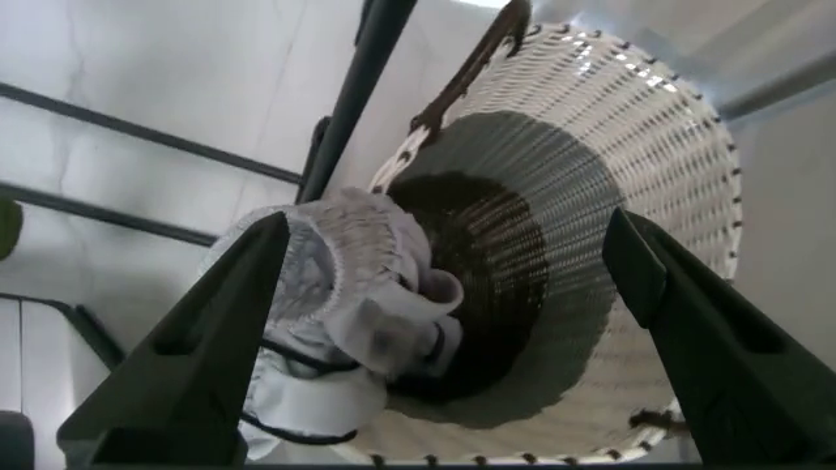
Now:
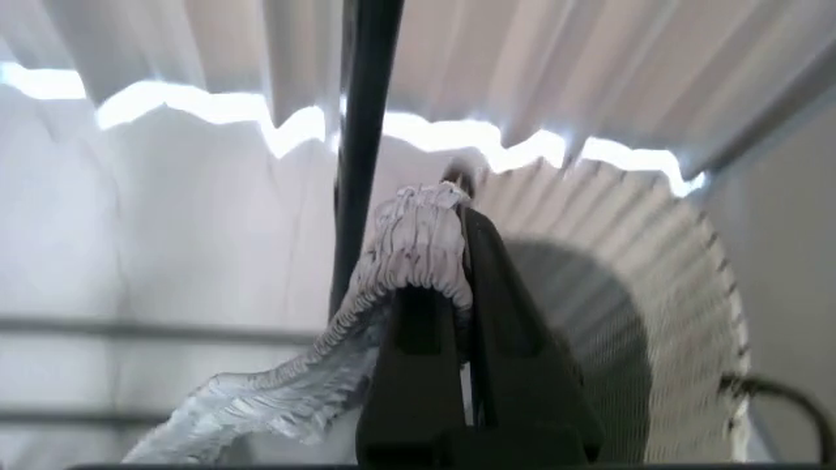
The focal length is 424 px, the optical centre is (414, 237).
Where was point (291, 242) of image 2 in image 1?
[280, 69]
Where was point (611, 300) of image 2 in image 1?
[600, 211]
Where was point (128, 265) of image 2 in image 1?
[86, 46]
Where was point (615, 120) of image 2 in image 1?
[657, 30]
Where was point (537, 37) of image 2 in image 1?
out of view
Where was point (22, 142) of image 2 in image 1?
out of view
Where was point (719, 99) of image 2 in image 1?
[771, 36]
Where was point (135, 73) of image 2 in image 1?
out of view
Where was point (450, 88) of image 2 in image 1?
out of view
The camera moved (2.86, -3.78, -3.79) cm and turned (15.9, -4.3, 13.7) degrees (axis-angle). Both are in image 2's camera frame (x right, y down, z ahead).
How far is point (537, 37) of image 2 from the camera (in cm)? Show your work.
In image 1: out of view, so can't triangulate
Depth by eye ≈ 93.6 cm
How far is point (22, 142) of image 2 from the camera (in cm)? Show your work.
In image 1: out of view, so can't triangulate
Depth by eye ≈ 90.4 cm
